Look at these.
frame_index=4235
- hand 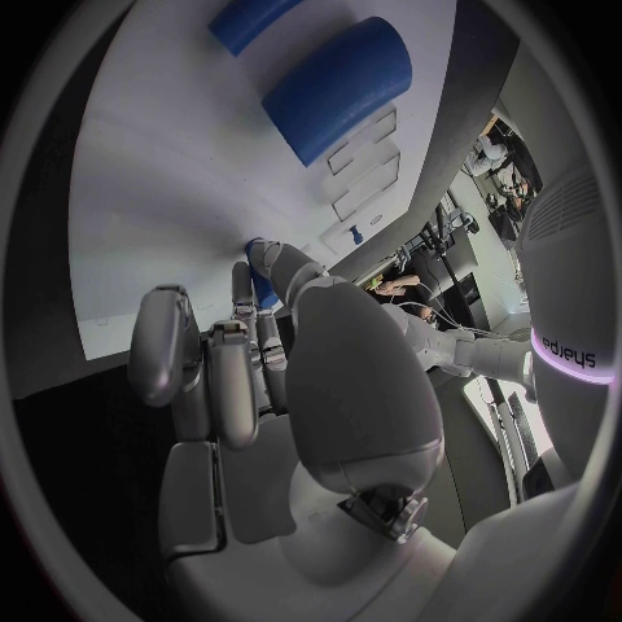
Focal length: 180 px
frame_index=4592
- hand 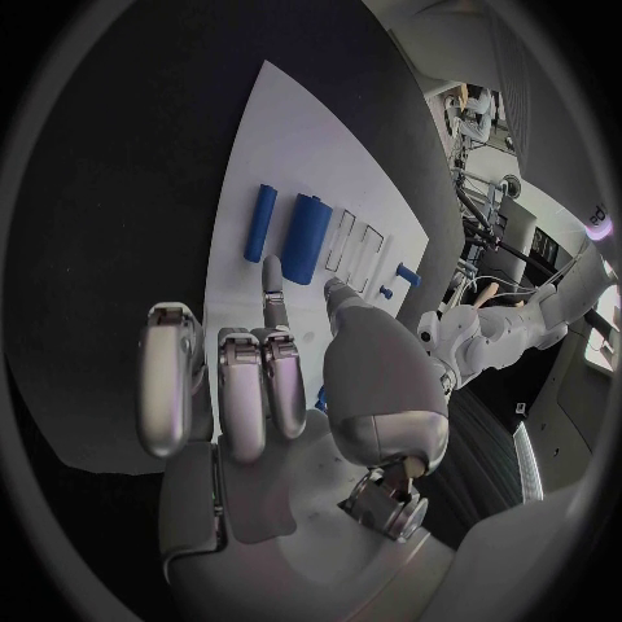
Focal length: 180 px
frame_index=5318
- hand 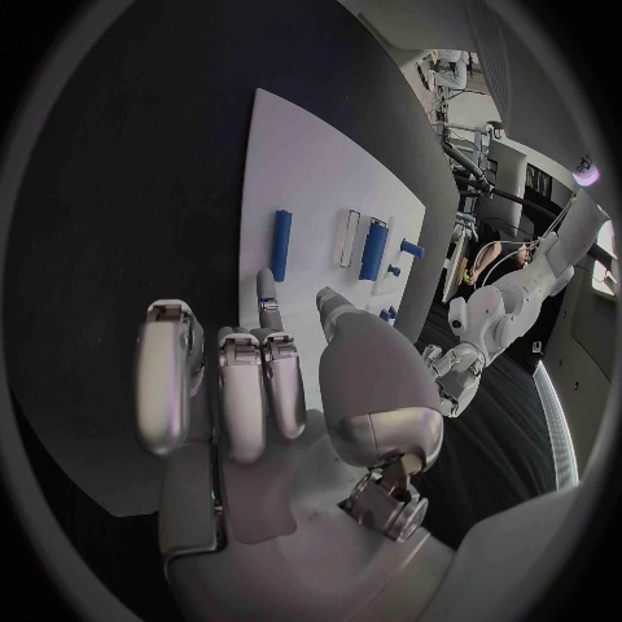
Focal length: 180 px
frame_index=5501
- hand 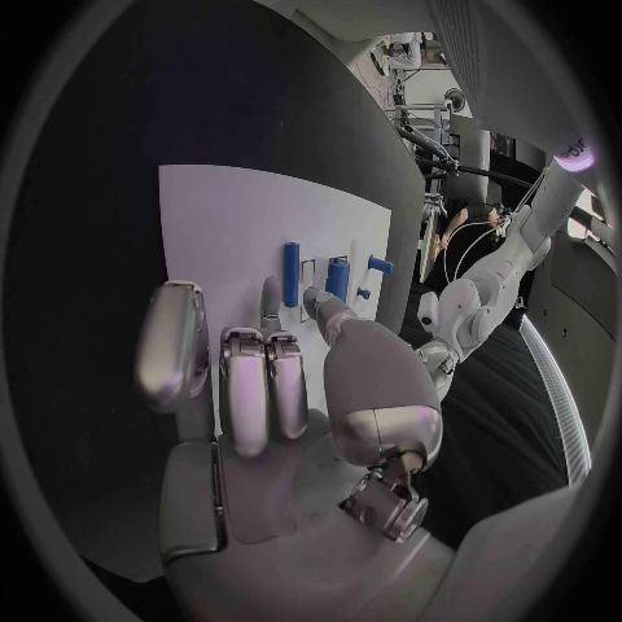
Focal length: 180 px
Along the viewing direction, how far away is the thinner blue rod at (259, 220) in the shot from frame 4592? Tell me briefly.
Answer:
That's 0.127 meters.
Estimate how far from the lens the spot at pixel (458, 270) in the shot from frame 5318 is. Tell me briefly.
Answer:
I'd say 1.161 meters.
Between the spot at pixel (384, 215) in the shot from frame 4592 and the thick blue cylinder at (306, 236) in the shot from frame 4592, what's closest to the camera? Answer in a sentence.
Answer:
It's the thick blue cylinder at (306, 236) in the shot from frame 4592.
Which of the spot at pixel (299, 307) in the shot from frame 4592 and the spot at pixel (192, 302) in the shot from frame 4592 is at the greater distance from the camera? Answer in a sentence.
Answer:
The spot at pixel (299, 307) in the shot from frame 4592 sits farther back.
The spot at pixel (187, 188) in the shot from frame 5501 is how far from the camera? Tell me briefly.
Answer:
Somewhere near 0.087 meters.
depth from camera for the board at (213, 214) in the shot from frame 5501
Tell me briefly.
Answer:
I'd estimate 0.106 meters.
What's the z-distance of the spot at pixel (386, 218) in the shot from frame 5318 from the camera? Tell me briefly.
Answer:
Maybe 0.239 meters.
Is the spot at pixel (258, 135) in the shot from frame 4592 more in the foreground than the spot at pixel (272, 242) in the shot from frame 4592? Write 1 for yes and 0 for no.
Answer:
1
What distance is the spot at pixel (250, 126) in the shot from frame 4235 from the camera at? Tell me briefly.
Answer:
I'd estimate 0.066 meters.
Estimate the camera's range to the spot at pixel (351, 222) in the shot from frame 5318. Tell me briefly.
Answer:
Roughly 0.183 meters from the viewpoint.
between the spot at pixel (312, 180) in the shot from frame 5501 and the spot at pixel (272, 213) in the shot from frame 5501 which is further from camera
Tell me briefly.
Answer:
the spot at pixel (312, 180) in the shot from frame 5501
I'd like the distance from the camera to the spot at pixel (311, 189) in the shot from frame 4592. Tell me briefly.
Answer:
Somewhere near 0.151 meters.
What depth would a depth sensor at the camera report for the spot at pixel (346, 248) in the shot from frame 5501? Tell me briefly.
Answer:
Depth: 0.234 meters.
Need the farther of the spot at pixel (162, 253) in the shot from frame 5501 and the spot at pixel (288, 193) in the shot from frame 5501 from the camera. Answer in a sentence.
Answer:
I think the spot at pixel (288, 193) in the shot from frame 5501.
